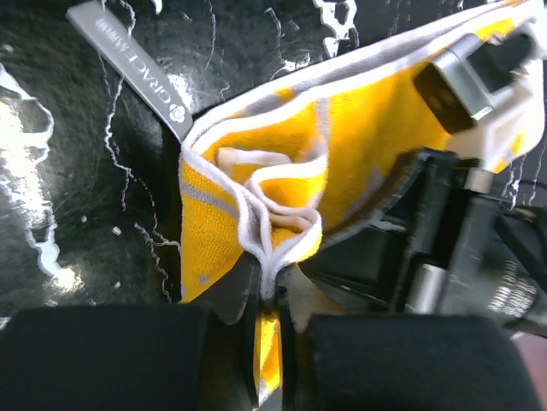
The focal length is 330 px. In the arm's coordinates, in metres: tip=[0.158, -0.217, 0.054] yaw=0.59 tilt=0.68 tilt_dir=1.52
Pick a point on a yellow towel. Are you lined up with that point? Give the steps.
Yellow towel: at (282, 162)
Going straight down, the gripper lands at: (236, 218)
Offset right in the image ≈ 0.017 m
Offset up in the image ≈ 0.034 m
Image right, in the arm's axes = (cos(yaw), sin(yaw)) = (cos(0.59), sin(0.59)) = (0.831, 0.556)
Image up, in the arm's axes = (-sin(yaw), cos(yaw)) = (-0.556, 0.831)
Move = offset right × image right + offset up × image up = 0.017 × (0.831, 0.556) + 0.034 × (-0.556, 0.831) = (-0.005, 0.038) m
New position = tip + move = (0.158, -0.217) + (-0.005, 0.038) = (0.153, -0.179) m
Distance to move = √((-0.005)² + 0.038²) = 0.038 m
Lined up (within 0.02 m)? 0.038 ≥ 0.02, so no
